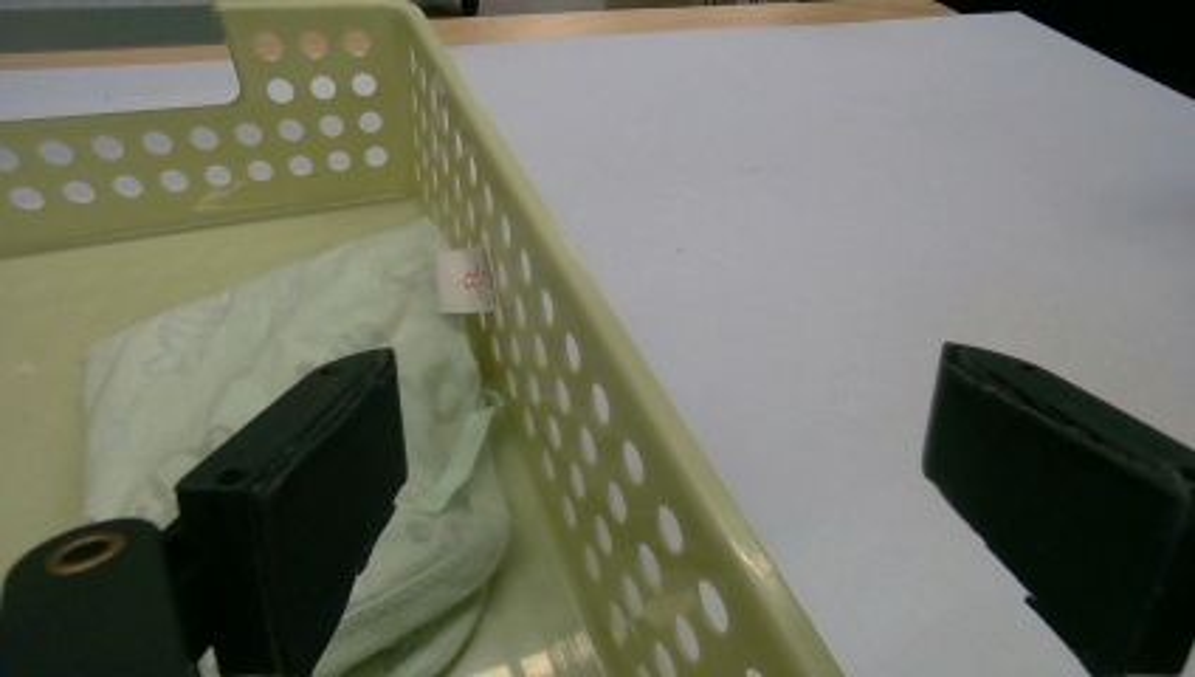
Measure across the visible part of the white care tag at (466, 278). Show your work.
Physical size ≈ 2.0 cm
Opposite edges: (466, 249), (466, 311)
Size in the image = 311 − 249 = 62 px
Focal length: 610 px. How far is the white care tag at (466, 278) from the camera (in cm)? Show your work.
Distance = focal length × physical size / size in the image = 610 × 2.0 / 62 = 19.7 cm
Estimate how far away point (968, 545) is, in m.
0.194
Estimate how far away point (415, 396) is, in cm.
17.8
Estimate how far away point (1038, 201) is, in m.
0.345
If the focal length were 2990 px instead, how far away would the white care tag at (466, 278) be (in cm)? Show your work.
Distance = focal length × physical size / size in the image = 2990 × 2.0 / 62 = 96.5 cm
